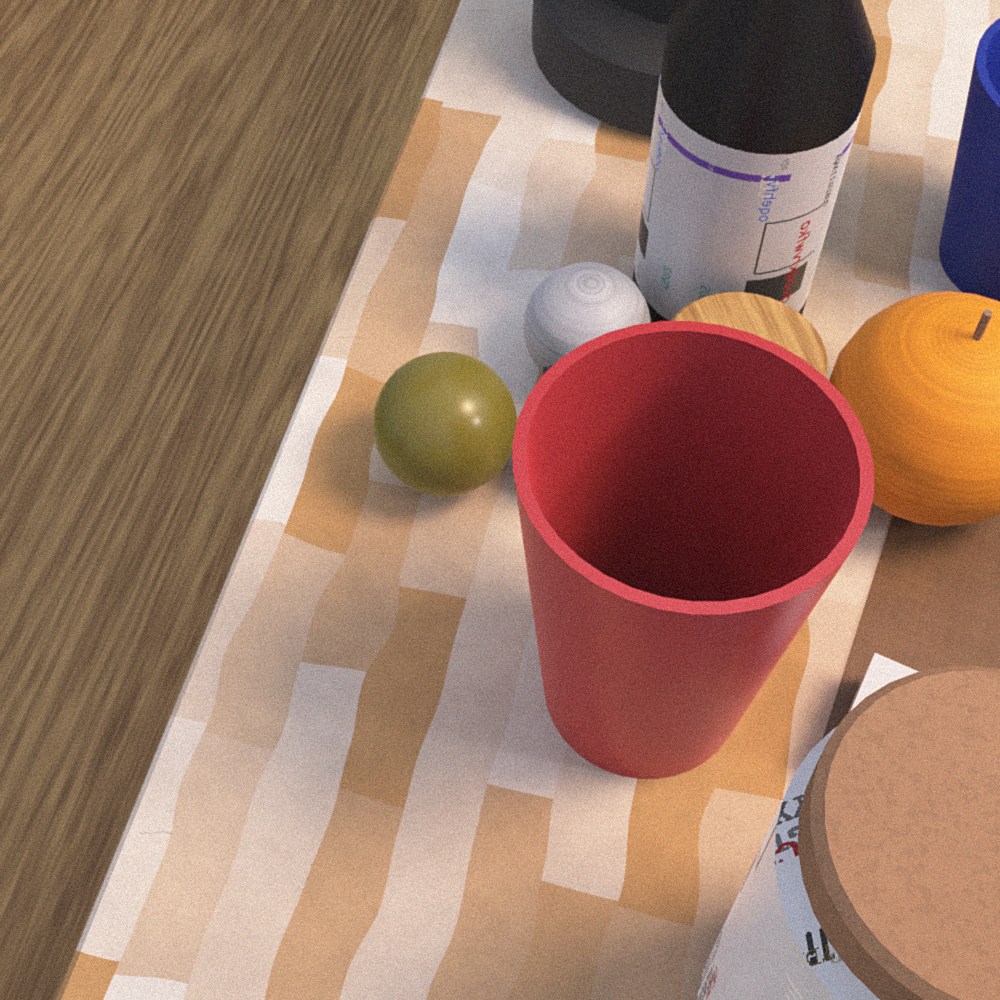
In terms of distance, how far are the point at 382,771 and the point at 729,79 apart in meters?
0.206

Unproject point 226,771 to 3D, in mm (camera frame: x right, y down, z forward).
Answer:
(-73, 73, 383)

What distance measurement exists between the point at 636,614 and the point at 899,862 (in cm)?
7.8

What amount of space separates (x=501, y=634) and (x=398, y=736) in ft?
0.139

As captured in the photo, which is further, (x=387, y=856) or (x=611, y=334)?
(x=387, y=856)

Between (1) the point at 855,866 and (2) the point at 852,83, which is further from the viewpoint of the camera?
(2) the point at 852,83

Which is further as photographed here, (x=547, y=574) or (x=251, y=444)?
(x=251, y=444)

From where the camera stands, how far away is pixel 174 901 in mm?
363

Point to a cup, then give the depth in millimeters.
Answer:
(681,515), 378 millimeters

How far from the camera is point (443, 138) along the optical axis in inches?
20.64

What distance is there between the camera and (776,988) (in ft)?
0.873

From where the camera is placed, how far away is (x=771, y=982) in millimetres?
268

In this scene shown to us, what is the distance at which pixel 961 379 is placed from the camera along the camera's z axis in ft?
1.262

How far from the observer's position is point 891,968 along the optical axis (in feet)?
0.743

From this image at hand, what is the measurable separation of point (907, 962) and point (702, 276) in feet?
0.822

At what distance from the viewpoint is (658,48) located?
501 millimetres

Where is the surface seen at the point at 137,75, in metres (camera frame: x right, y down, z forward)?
(-0.410, -0.480, 1.617)

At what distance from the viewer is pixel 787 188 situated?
0.401 m
